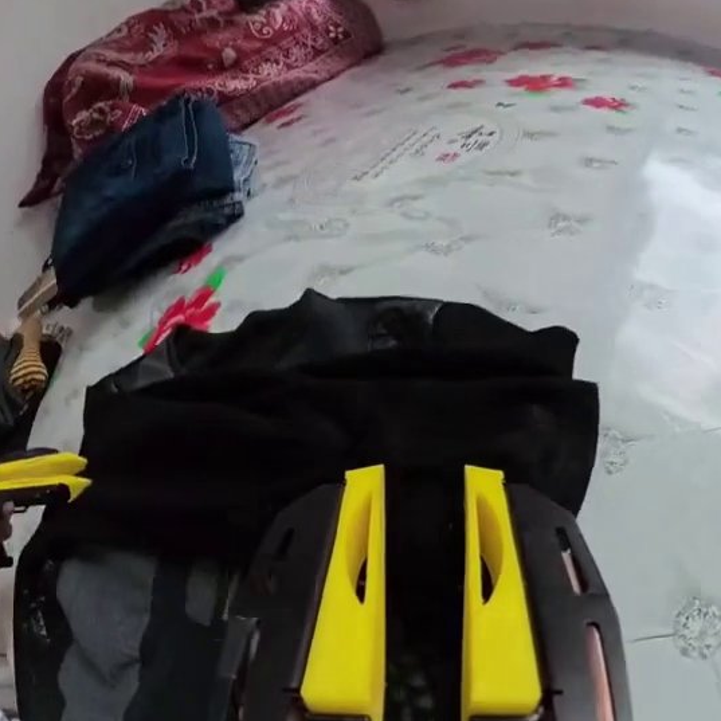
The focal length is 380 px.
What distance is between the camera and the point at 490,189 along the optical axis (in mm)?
386

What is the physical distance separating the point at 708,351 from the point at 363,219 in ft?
1.18

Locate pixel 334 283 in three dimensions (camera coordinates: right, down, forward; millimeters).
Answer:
(-25, -74, 373)

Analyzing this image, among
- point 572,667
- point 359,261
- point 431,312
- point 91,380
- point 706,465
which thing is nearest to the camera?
point 572,667

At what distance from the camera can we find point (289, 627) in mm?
60

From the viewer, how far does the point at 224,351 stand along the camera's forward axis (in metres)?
0.36

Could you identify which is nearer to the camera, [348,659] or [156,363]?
[348,659]

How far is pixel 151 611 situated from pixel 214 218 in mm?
550

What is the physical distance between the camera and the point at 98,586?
0.25 metres

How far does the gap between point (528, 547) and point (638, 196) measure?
0.40 m

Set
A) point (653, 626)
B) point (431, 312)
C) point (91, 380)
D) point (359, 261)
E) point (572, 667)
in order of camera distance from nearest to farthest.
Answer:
point (572, 667) → point (653, 626) → point (431, 312) → point (359, 261) → point (91, 380)

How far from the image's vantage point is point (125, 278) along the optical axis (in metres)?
0.69

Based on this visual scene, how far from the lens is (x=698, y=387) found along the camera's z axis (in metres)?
0.18

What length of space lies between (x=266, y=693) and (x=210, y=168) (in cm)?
63.6

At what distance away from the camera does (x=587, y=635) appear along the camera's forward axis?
5.0 cm

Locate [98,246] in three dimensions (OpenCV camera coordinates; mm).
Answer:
(-420, -213, 547)

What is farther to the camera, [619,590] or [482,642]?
[619,590]

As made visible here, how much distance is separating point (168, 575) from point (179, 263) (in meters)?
0.51

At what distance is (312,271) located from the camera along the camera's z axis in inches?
15.90

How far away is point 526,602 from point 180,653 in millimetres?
247

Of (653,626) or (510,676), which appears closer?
(510,676)

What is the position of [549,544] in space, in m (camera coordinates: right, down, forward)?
(0.044, 0.040, 0.073)

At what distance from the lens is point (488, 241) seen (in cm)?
33.1
